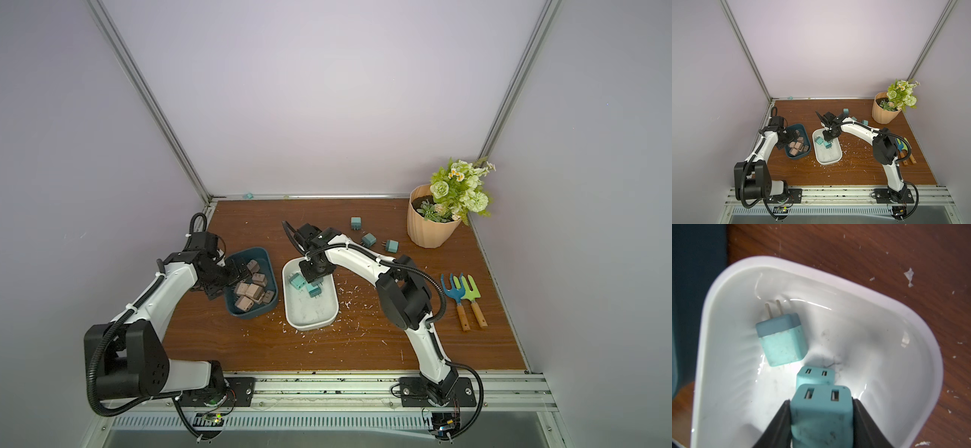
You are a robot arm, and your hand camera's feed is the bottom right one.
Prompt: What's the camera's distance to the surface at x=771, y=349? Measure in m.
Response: 0.127 m or so.

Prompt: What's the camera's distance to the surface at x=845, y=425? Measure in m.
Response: 0.073 m or so.

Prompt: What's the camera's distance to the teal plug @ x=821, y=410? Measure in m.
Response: 0.073 m or so.

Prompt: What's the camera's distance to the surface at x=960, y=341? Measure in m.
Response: 0.134 m or so.

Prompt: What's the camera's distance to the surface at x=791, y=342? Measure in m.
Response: 0.124 m or so.

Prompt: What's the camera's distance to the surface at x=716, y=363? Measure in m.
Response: 0.107 m or so.

